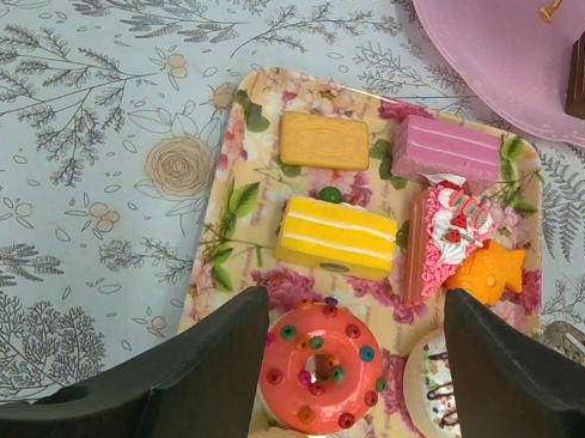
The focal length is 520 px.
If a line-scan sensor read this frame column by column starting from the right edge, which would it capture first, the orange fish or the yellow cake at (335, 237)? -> the orange fish
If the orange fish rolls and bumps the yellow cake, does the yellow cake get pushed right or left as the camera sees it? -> left
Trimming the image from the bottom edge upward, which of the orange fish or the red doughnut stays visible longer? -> the orange fish
